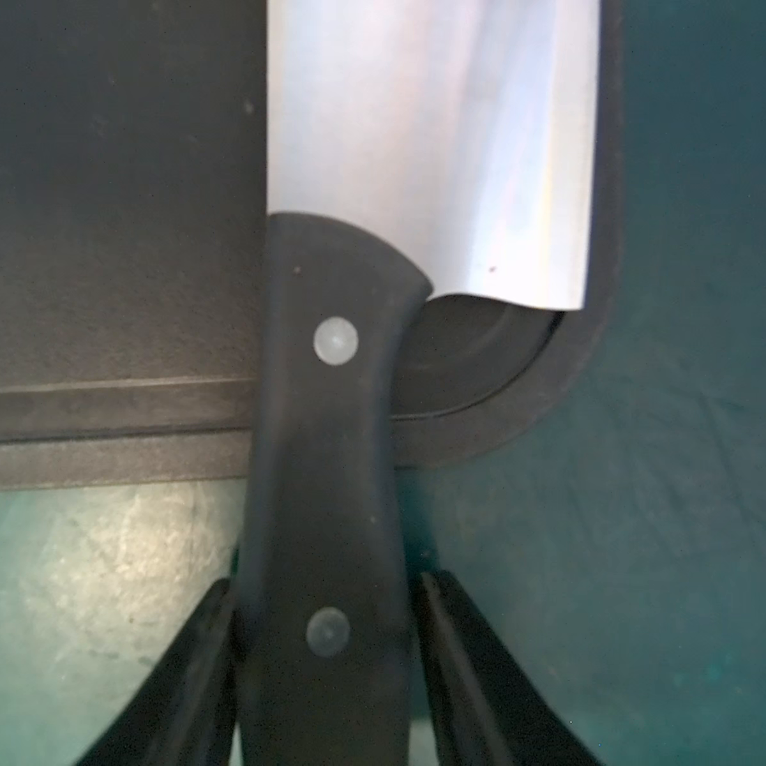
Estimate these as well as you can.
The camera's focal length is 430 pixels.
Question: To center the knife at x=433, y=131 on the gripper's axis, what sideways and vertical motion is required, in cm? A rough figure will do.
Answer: Right: 2 cm; up: 9 cm.

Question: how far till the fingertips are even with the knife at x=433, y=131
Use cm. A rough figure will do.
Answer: About 4 cm.

